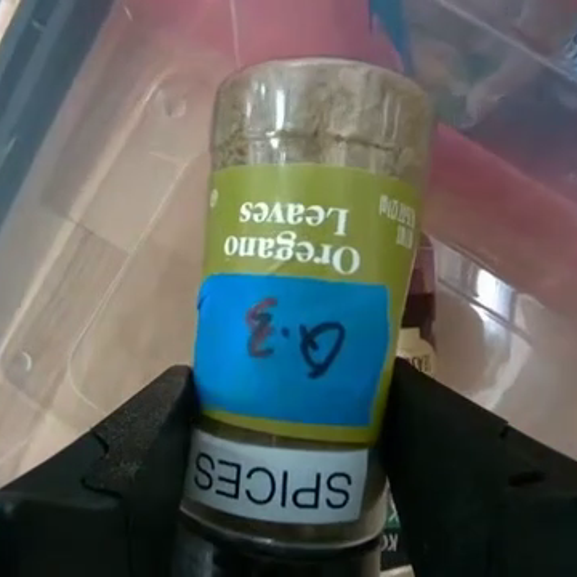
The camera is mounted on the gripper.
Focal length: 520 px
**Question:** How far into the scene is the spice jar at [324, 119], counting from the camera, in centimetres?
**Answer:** 8.5 cm

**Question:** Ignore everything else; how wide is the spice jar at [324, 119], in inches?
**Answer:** 1.4 in

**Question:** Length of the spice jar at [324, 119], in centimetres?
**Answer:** 7.9 cm

